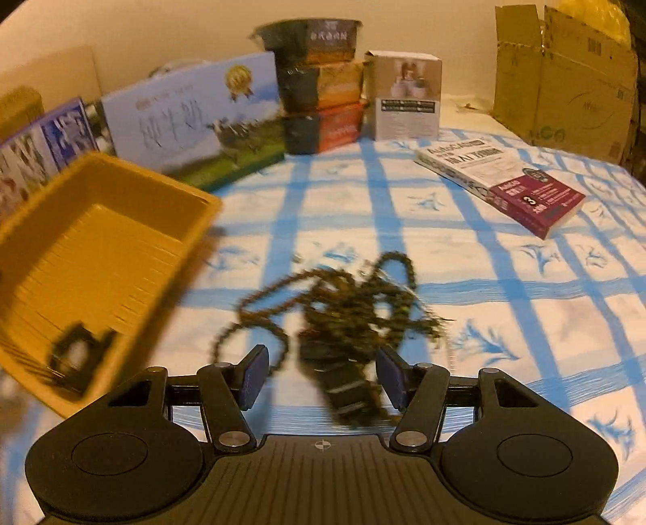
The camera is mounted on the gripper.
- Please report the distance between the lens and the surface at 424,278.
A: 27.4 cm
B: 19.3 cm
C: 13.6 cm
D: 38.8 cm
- A: 27.4 cm
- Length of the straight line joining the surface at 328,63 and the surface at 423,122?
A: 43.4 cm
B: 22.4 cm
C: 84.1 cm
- B: 22.4 cm
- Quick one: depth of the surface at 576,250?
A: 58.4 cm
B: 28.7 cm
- B: 28.7 cm
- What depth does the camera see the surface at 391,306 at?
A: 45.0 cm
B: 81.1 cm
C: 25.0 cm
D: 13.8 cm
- C: 25.0 cm
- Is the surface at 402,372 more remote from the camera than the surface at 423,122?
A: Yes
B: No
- B: No
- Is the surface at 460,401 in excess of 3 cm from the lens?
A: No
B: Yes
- B: Yes
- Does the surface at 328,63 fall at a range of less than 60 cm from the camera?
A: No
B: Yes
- B: Yes
